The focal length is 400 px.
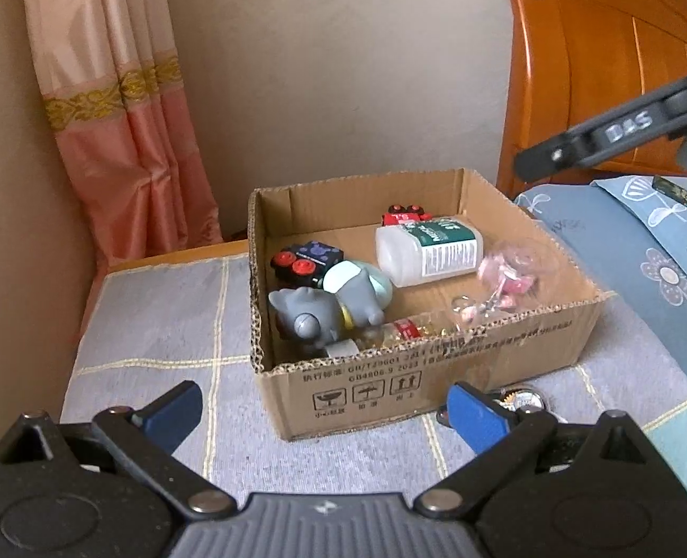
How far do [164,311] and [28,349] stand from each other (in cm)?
30.6

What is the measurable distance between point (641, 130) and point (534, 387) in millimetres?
211

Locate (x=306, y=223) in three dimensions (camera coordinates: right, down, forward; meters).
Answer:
(-0.041, -0.061, 0.431)

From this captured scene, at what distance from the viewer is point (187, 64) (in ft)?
2.409

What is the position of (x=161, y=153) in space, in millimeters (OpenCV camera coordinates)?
(-288, -203, 559)

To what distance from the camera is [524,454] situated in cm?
7.3

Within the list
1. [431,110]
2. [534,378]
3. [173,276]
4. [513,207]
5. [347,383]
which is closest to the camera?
[347,383]

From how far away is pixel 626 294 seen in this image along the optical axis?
52.0 cm

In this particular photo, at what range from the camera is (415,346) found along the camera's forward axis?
8.58 inches

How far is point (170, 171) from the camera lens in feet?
1.914

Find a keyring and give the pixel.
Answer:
(523,400)

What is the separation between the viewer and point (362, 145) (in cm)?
91.5

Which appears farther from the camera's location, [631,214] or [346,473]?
[631,214]

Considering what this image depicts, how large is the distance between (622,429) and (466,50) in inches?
37.21

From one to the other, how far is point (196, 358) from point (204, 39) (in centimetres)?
73.7

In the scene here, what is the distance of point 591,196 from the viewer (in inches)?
29.72

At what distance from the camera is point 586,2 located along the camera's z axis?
0.604m

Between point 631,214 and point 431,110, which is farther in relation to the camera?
point 431,110
